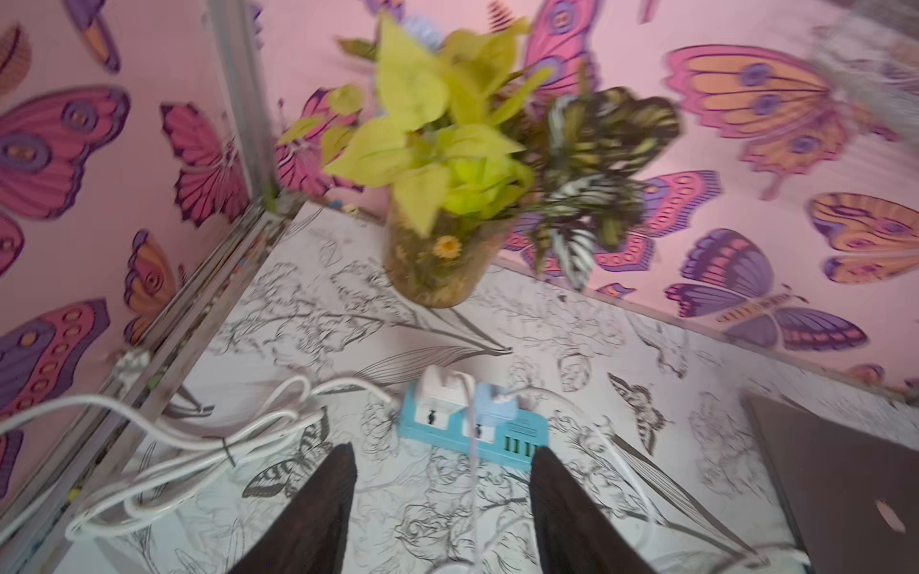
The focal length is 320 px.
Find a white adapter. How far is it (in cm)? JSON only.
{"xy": [442, 395], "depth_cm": 29.9}
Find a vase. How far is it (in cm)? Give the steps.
Pixel: (435, 266)
Edge pixels: (384, 250), (488, 265)
Span in the image = sqrt((488 - 384)^2 + (265 - 250)^2) = 105 px
Real span: about 12.9 cm
Distance from the camera = focal length * real span / span in the image = 320 * 12.9 / 105 = 39.3 cm
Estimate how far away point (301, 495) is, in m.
0.074
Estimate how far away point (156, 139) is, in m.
0.315
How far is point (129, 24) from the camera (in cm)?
26.4
